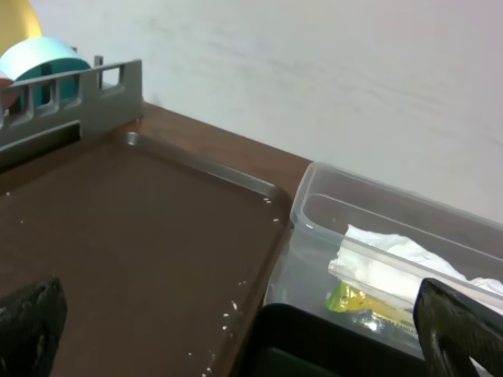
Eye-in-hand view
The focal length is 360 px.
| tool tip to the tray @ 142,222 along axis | 0.252 m |
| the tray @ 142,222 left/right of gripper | left |
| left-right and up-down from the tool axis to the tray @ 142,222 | left: 0.100 m; down: 0.127 m |
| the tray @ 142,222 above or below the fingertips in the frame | above |
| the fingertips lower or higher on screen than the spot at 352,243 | lower |
